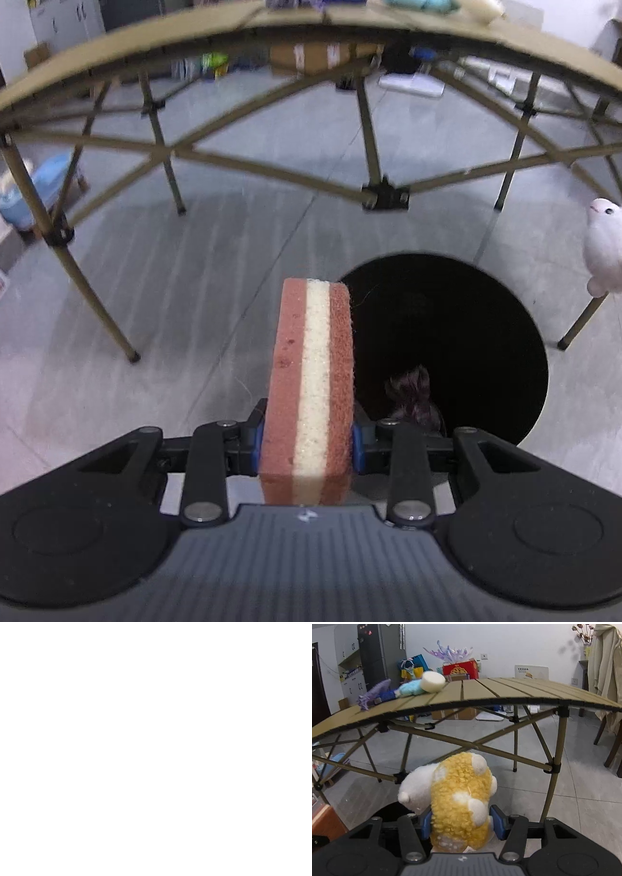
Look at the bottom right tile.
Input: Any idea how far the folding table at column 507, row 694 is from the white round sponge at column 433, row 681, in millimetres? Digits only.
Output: 194
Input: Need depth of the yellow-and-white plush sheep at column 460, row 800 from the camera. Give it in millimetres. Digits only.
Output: 115
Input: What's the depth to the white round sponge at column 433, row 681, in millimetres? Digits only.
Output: 375
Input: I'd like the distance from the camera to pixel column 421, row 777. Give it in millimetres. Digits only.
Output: 157
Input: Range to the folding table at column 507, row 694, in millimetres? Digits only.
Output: 277
